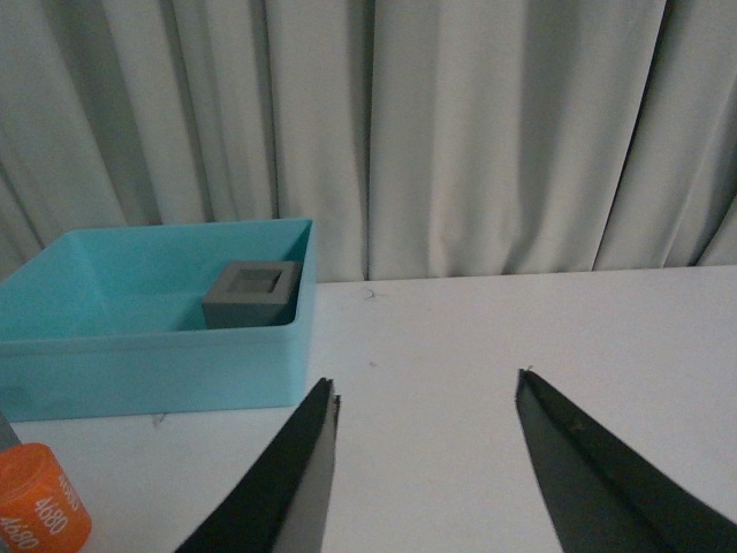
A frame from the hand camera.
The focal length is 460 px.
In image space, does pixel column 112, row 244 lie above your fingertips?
yes
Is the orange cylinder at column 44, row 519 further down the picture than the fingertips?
yes
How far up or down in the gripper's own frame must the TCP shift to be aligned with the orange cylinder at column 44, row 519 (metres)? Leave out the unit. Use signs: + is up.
-0.215
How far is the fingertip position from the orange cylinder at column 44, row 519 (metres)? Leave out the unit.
0.326
